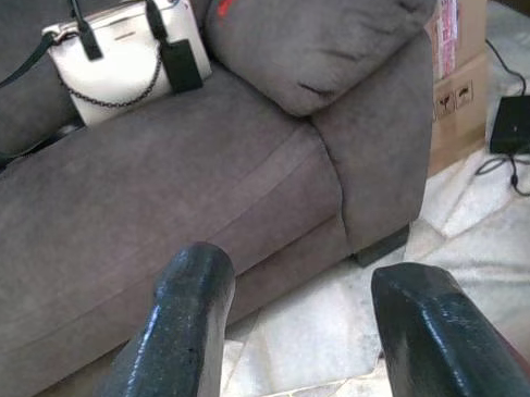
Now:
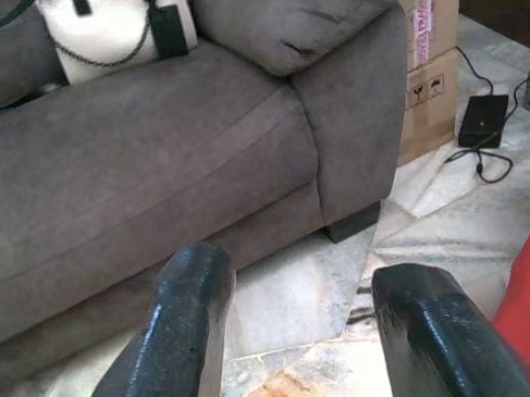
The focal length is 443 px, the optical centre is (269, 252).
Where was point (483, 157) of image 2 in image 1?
[518, 166]
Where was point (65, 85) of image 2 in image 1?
[82, 126]
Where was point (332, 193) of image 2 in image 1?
[358, 223]
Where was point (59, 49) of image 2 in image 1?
[73, 94]
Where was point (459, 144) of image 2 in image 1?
[491, 150]
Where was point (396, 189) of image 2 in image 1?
[425, 205]
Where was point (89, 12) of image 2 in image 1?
[100, 56]
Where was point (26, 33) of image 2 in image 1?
[41, 78]
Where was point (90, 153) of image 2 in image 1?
[110, 210]
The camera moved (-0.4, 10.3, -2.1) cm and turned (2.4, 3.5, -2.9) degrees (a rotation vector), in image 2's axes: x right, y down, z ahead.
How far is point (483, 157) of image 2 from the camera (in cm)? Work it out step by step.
Match in image 1: (518, 166)
Lens distortion: small
With the camera's turn undone = (518, 166) rotated by (-2.4, -3.5, 2.9) degrees = (485, 199)
Shift in y = 199 − 157 = 42 px
Pixels from centre = 199 − 252 = -53 px
Depth = (focal length × move down − pixels from centre × move ahead) ÷ shift = (443 × 10.3 − (-53) × (-2.1)) ÷ 42 = (4562.9 − 111.3) ÷ 42 = 4451.6 ÷ 42 = 106.0 cm
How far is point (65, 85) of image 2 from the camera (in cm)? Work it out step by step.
Match in image 1: (82, 126)
Lens distortion: small
With the camera's turn undone = (82, 126) rotated by (-2.4, -3.5, 2.9) degrees = (58, 133)
Shift in y = 133 − 85 = 48 px
Pixels from centre = 133 − 252 = -119 px
Depth = (focal length × move down − pixels from centre × move ahead) ÷ shift = (443 × 10.3 − (-119) × (-2.1)) ÷ 48 = (4562.9 − 249.9) ÷ 48 = 4313 ÷ 48 = 89.9 cm
